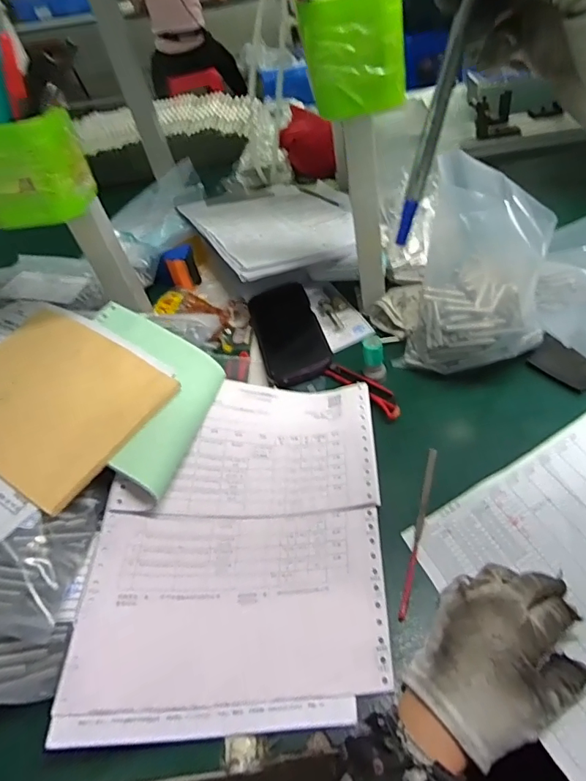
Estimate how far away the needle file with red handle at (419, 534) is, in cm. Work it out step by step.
Edges: (434, 449), (401, 622)
Physical size ≈ 15.6 cm
Apparent size = √((434 − 401)² + (622 − 449)²) = 176 px
Focal length ≈ 480 px
Depth = focal length × physical size / apparent size = 480 × 15.6 / 176 = 42.5 cm
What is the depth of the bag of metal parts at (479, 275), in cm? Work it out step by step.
Edges: (481, 162), (443, 375)
Physical size ≈ 22.0 cm
Apparent size = √((481 − 443)² + (375 − 162)²) = 216 px
Depth = focal length × physical size / apparent size = 480 × 22.0 / 216 = 48.9 cm
